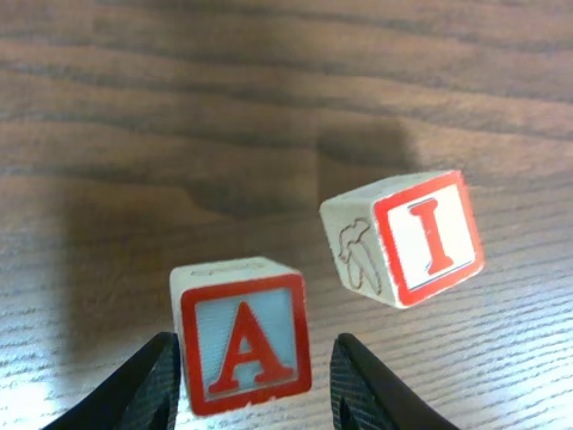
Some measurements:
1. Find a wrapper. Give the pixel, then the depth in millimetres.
I can't see the wrapper here.
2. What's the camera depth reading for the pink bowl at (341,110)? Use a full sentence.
I can't tell, because I don't see any pink bowl.
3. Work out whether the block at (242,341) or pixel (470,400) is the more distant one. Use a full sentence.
Of the block at (242,341) and pixel (470,400), the camera is farther from pixel (470,400).
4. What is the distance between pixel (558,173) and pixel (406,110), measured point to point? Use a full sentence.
The Euclidean distance from pixel (558,173) to pixel (406,110) measures 76 mm.
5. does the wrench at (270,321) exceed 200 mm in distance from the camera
The camera can't see the wrench from here.
